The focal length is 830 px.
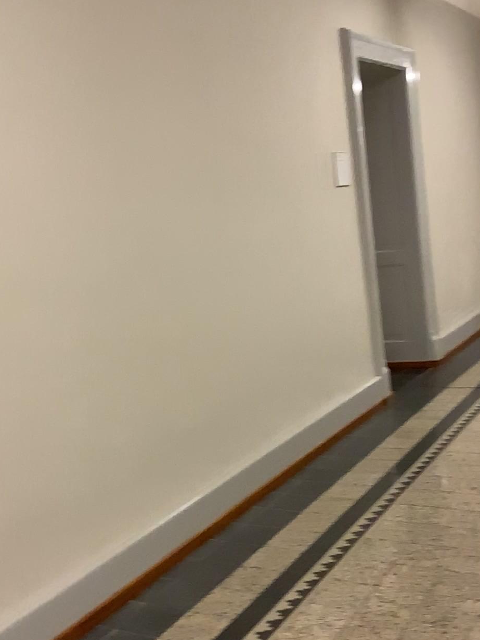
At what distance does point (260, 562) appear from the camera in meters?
3.46

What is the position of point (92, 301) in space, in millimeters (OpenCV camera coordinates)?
(-573, -74, 3204)

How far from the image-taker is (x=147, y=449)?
11.3 ft

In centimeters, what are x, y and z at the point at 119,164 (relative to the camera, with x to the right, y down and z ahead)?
(-49, -63, 337)

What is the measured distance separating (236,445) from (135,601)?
1072 mm

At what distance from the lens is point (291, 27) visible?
4.77 metres

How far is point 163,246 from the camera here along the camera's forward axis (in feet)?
11.8

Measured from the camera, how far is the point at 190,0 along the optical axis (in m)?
3.87

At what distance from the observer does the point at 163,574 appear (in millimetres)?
3425

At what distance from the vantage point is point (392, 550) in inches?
134

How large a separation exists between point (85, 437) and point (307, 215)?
87.7 inches

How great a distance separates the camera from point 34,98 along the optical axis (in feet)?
9.74

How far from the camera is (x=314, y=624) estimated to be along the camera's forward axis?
2.90 metres

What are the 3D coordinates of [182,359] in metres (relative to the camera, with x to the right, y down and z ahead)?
(-0.26, 0.18, 3.71)

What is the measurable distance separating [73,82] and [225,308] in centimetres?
135
